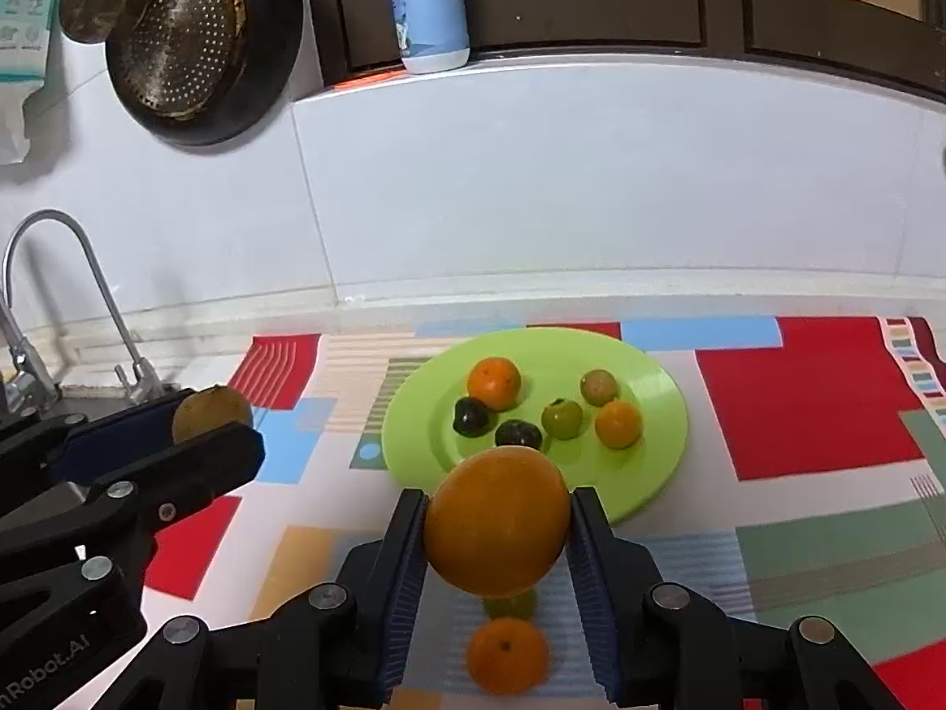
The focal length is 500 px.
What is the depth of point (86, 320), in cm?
53.3
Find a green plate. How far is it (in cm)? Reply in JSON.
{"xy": [419, 441], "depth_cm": 35.4}
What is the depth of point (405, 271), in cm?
46.2
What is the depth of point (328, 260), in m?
0.46
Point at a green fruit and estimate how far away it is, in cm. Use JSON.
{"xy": [564, 419], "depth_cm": 34.0}
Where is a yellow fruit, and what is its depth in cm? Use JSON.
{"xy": [221, 404], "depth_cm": 13.3}
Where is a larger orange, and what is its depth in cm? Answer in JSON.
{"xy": [501, 511], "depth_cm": 10.1}
